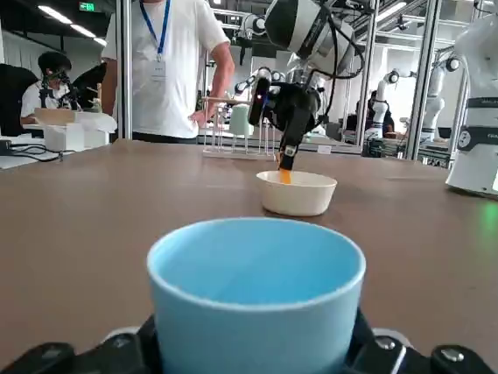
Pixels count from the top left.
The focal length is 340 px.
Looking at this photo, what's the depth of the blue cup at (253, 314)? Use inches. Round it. Roughly 3 inches from the viewpoint.
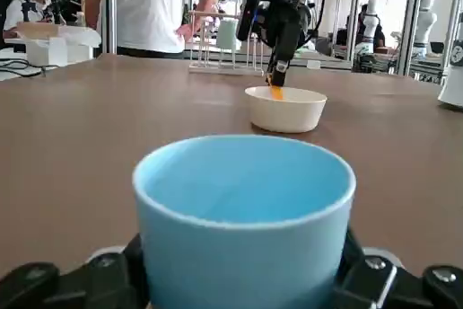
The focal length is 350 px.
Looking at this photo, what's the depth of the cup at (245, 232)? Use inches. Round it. Roughly 3 inches from the viewpoint.
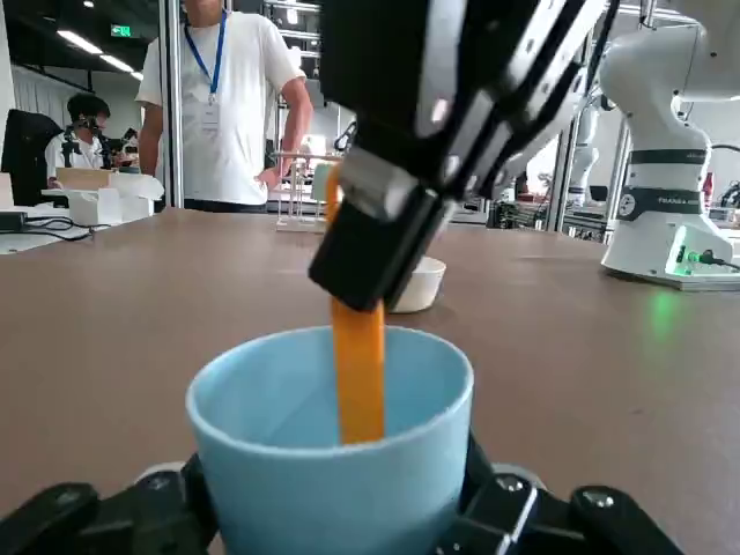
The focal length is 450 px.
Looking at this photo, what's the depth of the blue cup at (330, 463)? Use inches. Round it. Roughly 3 inches from the viewpoint.
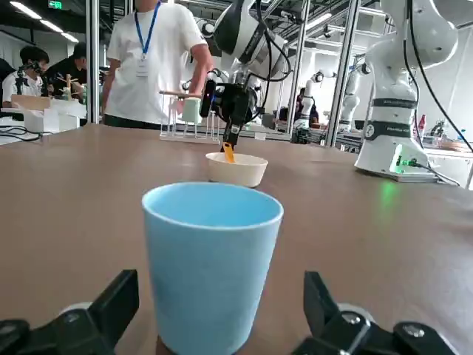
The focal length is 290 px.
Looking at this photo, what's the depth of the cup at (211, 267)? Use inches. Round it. Roughly 5 inches from the viewpoint.
